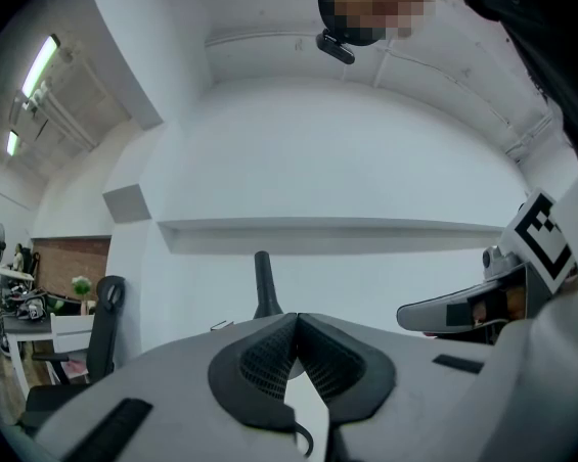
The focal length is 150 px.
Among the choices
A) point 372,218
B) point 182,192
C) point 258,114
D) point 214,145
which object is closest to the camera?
point 372,218

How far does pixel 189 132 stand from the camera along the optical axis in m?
0.93

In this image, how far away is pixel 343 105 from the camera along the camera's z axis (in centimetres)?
99.9

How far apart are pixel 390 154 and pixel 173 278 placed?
5.036ft

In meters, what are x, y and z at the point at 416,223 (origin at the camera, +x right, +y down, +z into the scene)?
(0.727, -0.050, 0.723)

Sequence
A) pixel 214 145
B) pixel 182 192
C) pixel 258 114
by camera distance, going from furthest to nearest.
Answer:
1. pixel 258 114
2. pixel 214 145
3. pixel 182 192

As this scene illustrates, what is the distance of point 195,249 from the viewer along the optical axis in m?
0.82

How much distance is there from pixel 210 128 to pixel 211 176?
0.48m

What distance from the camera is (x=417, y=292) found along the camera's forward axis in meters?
0.69

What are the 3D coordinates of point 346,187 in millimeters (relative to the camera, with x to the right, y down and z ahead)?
(289, -223, 741)

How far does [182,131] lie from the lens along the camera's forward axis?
0.87 metres

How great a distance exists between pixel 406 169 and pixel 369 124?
17.55 inches

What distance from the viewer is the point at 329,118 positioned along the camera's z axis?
3.069ft

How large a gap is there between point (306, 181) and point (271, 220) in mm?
262

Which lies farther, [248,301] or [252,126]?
[252,126]

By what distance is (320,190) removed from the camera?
735 mm

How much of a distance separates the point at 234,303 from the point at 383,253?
0.85 m

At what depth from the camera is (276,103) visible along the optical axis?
100.4 cm

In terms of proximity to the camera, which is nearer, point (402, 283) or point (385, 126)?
point (402, 283)

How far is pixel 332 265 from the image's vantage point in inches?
30.43

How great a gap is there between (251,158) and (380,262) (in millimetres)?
921

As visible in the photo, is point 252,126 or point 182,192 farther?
point 252,126

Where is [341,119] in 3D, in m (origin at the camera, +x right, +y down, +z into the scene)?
(0.364, -0.806, 0.935)
